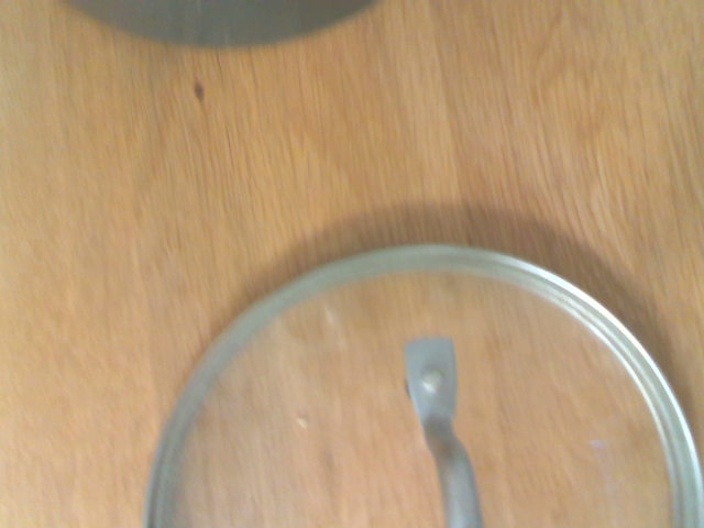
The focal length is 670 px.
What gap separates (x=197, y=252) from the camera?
209mm

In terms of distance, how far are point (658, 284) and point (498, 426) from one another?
69 mm

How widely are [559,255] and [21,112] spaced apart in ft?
0.58

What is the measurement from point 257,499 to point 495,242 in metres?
0.11

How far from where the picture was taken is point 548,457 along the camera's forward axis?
21.0 cm

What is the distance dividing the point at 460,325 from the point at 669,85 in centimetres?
10.8

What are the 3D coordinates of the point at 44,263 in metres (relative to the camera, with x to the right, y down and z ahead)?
(-0.094, 0.002, 0.204)

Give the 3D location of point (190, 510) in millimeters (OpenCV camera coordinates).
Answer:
(-49, 77, 204)

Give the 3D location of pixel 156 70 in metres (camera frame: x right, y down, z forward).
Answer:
(-0.063, -0.060, 0.216)

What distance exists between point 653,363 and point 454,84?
110 millimetres

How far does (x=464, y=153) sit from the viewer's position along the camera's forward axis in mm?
218

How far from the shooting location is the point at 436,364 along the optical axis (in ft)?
0.69

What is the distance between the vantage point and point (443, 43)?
223 millimetres

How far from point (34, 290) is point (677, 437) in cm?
20.3

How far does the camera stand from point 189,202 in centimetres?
21.0

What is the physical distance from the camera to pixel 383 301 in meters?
0.21

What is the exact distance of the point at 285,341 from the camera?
209mm

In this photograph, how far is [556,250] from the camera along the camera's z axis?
0.710 feet
